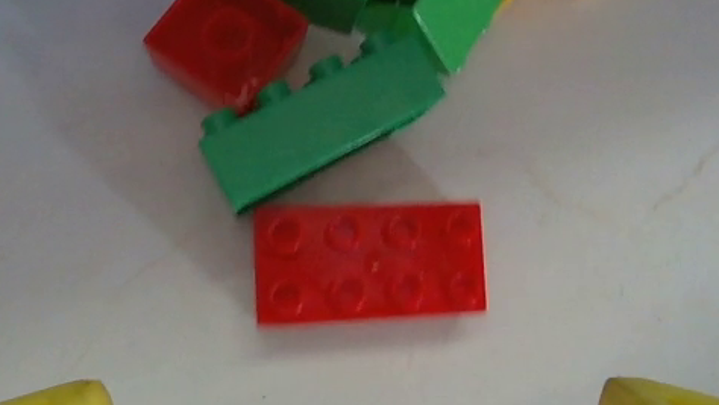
Edge to edge, how wide is the flat red brick near (370,263)?

1.2 inches

Length of the flat red brick near (370,263)?

2.5 inches

Estimate how far from the lens the small red brick near (225,31) is.

6.2 inches

Please report the distance between the lens and the long green brick near (322,122).

5.9 inches

From the camera, how far is the flat red brick near (370,263)?

6.3 inches

